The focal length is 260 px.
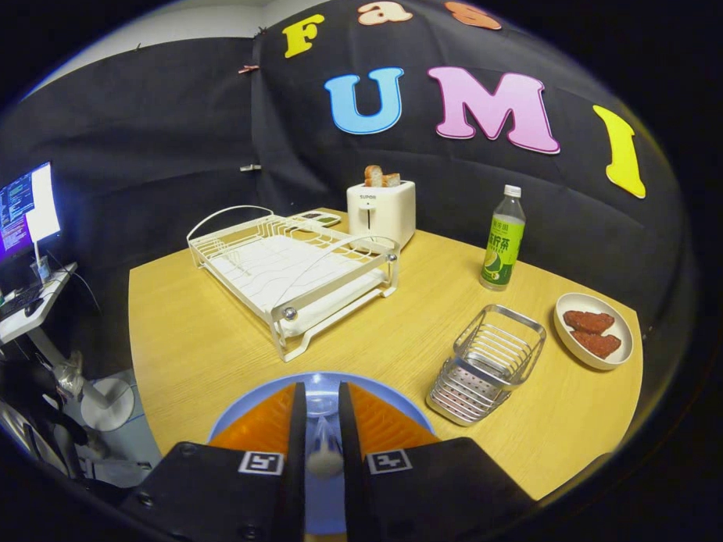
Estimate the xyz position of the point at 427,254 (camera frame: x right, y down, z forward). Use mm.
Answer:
(162, -45, 609)

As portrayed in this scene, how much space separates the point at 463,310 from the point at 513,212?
212mm

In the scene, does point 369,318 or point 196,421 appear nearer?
point 196,421

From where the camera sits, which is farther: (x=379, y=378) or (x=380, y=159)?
(x=380, y=159)

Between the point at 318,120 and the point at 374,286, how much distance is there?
77.0 centimetres

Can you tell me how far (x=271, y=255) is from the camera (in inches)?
22.02

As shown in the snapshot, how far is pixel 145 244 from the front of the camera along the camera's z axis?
0.720 meters

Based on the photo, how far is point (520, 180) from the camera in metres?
0.539

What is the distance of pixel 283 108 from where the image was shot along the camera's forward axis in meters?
0.833

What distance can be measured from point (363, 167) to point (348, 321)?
639mm

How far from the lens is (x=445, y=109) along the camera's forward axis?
54.7cm

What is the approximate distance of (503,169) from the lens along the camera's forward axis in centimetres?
55.2

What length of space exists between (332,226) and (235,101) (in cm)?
79.3

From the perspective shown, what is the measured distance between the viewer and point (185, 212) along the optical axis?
809mm

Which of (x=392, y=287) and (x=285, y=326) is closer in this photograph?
(x=285, y=326)

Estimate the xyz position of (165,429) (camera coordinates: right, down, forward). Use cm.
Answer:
(-21.7, 21.0, 17.0)

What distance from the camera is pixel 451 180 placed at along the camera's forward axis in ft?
2.152

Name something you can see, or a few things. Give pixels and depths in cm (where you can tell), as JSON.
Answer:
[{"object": "toaster", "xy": [382, 211], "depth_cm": 50.9}, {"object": "wire basket", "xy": [485, 363]}, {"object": "green bottle", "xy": [502, 241], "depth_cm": 40.4}, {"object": "wooden table", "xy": [192, 344], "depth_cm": 31.9}, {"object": "white rack", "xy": [294, 269], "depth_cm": 49.8}, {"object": "spoon", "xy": [323, 452]}]
